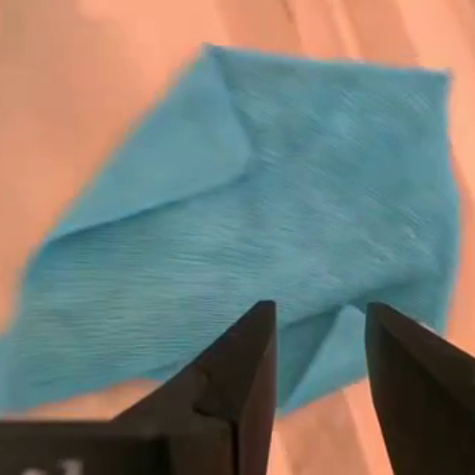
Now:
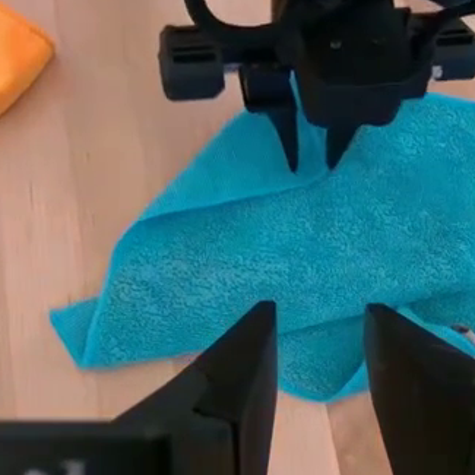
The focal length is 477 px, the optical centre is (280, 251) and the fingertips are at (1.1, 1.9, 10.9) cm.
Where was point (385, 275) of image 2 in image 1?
[327, 272]
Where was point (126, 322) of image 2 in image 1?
[40, 358]
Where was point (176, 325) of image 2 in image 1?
[96, 355]
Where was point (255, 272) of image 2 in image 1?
[182, 285]
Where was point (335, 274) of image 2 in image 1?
[272, 276]
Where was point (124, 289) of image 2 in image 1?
[35, 321]
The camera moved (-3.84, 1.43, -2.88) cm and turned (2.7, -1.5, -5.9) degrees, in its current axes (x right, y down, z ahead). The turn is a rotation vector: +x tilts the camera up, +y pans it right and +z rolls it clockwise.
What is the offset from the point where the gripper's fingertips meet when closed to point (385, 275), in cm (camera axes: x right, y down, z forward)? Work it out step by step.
Match in image 1: (327, 272)
Lens distortion: small
With the camera's turn undone = (327, 272) rotated by (-2.7, 1.5, 5.9) degrees = (336, 300)
Parallax in x = 336 − 385 = -49 px
Pixels from centre = 336 − 280 = 56 px
Depth = (focal length × move right − pixels from centre × move ahead) / parallax = (477 × (-3.84) − 56 × (-2.88)) / (-49) = (-1831.68 − (-161.28)) / (-49) = -1670.4 / (-49) = 34.1 cm
Right of the camera = (x − centre x) × depth / focal length = (385 − 280) × 34.1 / 477 = 7.5 cm
Down from the camera = (y − centre y) × depth / focal length = (275 − 251) × 34.1 / 477 = 1.7 cm
From the fingertips = (right, down, depth) − fingertips = (7.5, 1.7, 34.1) − (1.1, 1.9, 10.9) = (6.4, -0.2, 23.2) cm
Would closing now pinch that exact spot? no
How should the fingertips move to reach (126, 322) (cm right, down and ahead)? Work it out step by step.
Match in image 1: (40, 358)
Lens distortion: small
With the camera's turn undone = (40, 358) rotated by (-2.7, 1.5, 5.9) degrees = (42, 356)
Parallax in x = 42 − 126 = -84 px
Pixels from centre = 42 − 280 = -238 px
Depth = (focal length × move right − pixels from centre × move ahead) / parallax = (477 × (-3.84) − (-238) × (-2.88)) / (-84) = (-1831.68 − 685.44) / (-84) = -2517.12 / (-84) = 30.0 cm
Right of the camera = (x − centre x) × depth / focal length = (126 − 280) × 30.0 / 477 = -9.7 cm
Down from the camera = (y − centre y) × depth / focal length = (322 − 251) × 30.0 / 477 = 4.5 cm
From the fingertips = (right, down, depth) − fingertips = (-9.7, 4.5, 30.0) − (1.1, 1.9, 10.9) = (-10.8, 2.6, 19.1) cm
Would closing now pinch that exact spot? no
